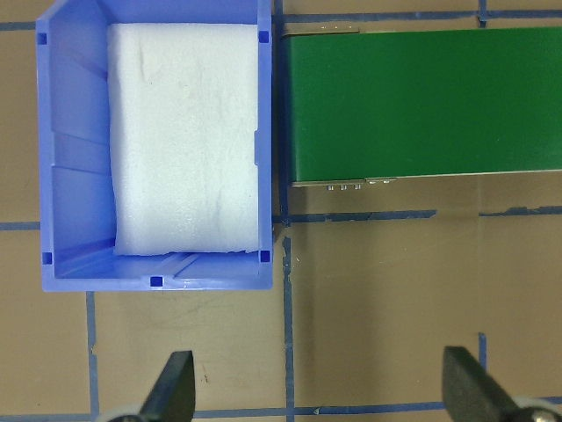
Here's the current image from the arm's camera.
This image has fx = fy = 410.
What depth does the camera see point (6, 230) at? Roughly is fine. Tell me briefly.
I'd estimate 489 millimetres.
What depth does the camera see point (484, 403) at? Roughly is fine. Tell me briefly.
I'd estimate 113 millimetres.
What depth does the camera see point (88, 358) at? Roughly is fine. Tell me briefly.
I'd estimate 496 millimetres.
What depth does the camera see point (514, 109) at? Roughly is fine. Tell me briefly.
I'd estimate 422 millimetres.
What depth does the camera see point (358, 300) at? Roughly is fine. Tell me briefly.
I'd estimate 499 millimetres.
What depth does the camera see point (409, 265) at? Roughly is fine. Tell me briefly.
I'd estimate 499 millimetres.
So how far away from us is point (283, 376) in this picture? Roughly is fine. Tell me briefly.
501 millimetres, roughly.
